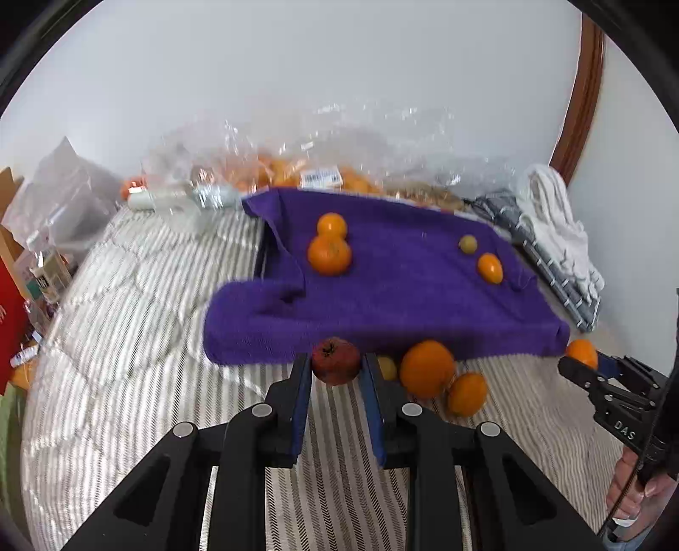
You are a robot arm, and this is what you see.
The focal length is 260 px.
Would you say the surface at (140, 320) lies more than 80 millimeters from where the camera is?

Yes

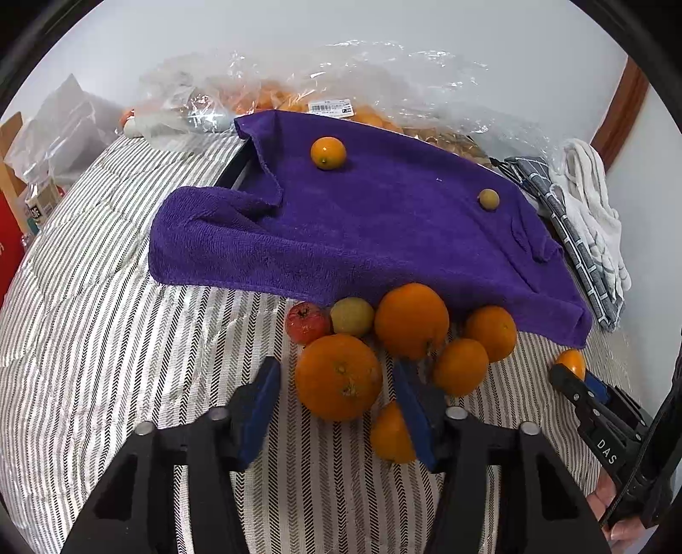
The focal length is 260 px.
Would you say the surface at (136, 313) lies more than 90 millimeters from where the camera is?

Yes

